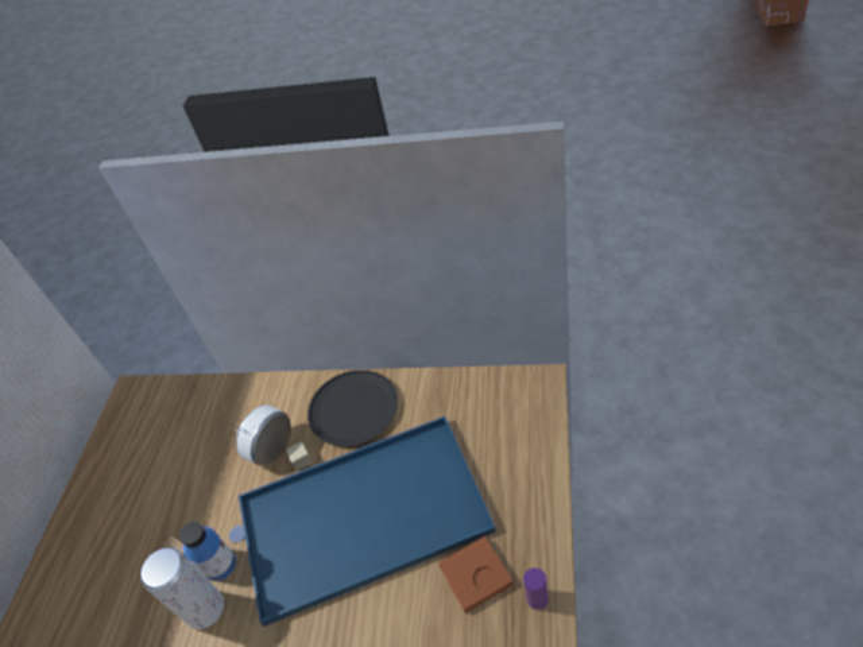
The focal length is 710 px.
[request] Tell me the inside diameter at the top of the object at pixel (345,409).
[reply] 13.7 cm
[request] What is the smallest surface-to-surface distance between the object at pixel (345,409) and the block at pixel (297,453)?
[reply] 2.3 cm
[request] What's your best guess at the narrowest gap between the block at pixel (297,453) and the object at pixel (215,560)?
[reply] 14.0 cm
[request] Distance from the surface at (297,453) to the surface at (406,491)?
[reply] 17.2 cm
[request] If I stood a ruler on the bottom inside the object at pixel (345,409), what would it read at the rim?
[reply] 0.8 cm
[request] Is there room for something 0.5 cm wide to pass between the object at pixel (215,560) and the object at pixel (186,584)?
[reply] yep
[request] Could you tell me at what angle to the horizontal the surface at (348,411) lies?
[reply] 0°
